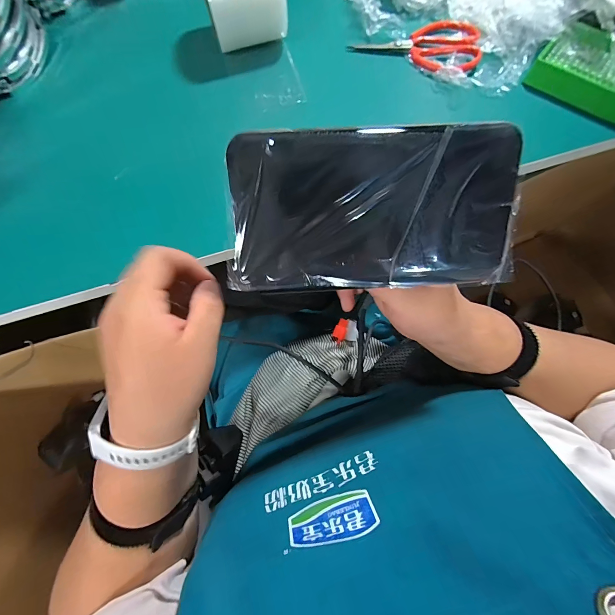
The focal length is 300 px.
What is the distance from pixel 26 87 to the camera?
40.9 cm

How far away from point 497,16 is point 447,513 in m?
0.56

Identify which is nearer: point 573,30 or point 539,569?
point 539,569

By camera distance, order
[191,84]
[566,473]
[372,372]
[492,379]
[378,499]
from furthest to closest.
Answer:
[191,84]
[372,372]
[492,379]
[378,499]
[566,473]

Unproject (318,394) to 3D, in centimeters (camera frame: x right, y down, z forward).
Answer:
(1.3, 10.5, 35.9)

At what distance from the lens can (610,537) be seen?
5.58 inches

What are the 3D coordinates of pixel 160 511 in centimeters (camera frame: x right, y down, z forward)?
(-10.8, 15.0, 21.8)

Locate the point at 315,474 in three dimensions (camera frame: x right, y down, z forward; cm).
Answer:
(0.6, 13.6, 24.2)

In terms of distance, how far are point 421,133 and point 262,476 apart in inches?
11.57

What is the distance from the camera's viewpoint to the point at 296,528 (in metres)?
0.20

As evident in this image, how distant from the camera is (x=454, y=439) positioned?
0.22 metres

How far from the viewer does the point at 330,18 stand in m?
0.44

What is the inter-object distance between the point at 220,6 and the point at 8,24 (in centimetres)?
27.6

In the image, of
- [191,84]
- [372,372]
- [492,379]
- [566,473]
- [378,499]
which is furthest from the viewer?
[191,84]

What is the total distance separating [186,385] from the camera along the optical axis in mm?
179

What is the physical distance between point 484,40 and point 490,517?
53.9 centimetres

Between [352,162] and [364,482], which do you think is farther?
[364,482]

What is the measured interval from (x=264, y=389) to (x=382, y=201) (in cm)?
31.1

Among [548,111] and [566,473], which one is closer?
[566,473]

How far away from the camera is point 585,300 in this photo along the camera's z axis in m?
1.02

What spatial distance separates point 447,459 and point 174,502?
0.20 m

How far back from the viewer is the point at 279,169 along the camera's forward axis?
16.1 cm

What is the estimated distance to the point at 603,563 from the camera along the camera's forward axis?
0.14 m
